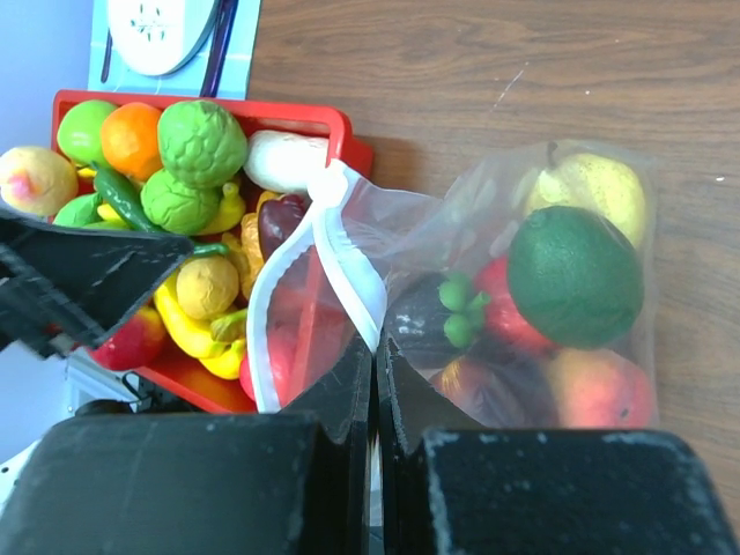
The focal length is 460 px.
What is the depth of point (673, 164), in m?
0.306
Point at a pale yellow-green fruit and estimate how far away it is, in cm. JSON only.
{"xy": [615, 179], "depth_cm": 25.9}
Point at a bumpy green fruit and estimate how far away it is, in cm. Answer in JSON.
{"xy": [201, 138], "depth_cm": 36.4}
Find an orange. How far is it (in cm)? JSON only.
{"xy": [130, 127], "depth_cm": 42.4}
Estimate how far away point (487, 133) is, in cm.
36.7
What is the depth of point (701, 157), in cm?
29.9
